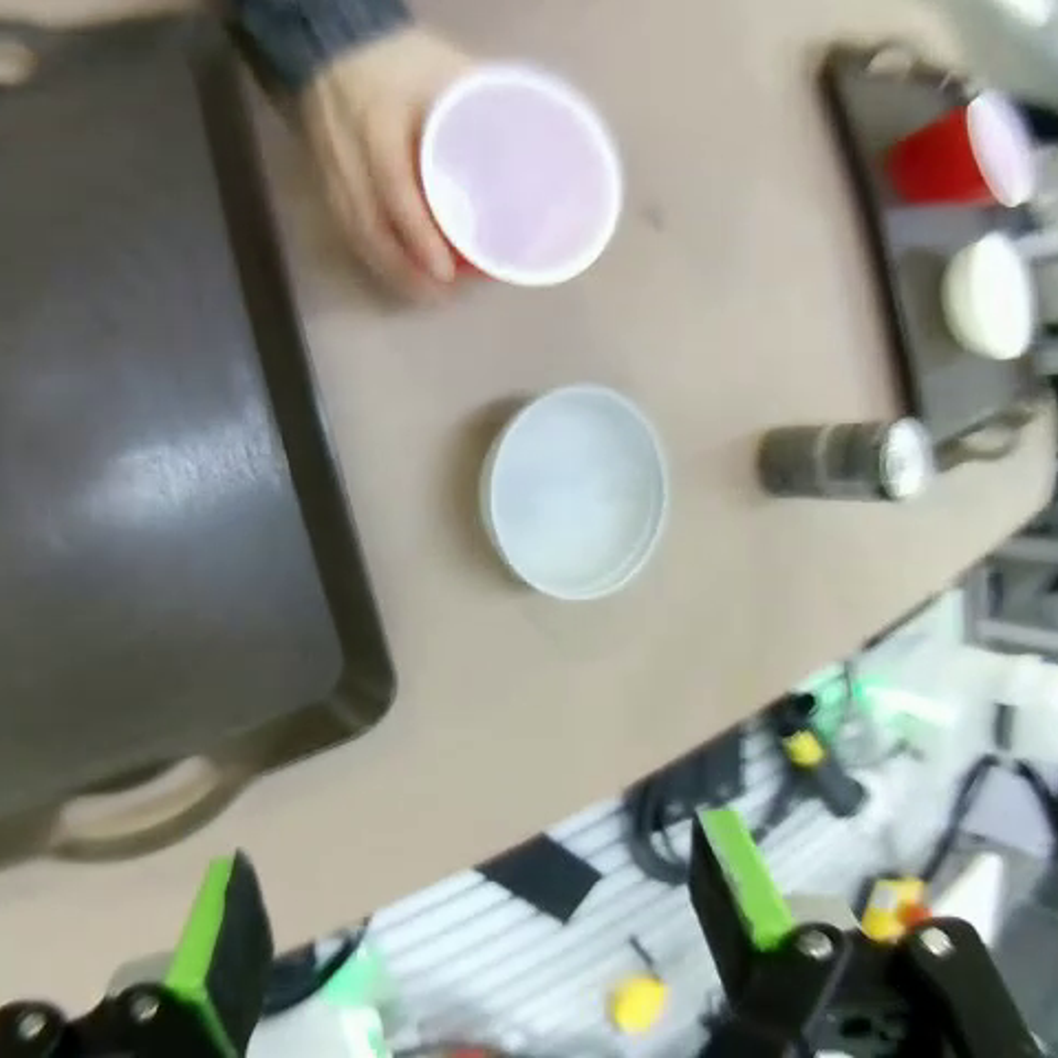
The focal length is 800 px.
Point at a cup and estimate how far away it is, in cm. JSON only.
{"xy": [519, 159], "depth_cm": 31.7}
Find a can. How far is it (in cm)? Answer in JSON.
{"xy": [843, 461], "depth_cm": 43.9}
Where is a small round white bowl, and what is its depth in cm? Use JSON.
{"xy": [574, 472], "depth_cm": 44.8}
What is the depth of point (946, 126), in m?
0.464
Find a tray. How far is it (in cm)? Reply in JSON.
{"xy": [58, 552], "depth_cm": 35.4}
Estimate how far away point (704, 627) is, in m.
0.509
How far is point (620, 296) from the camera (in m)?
0.466
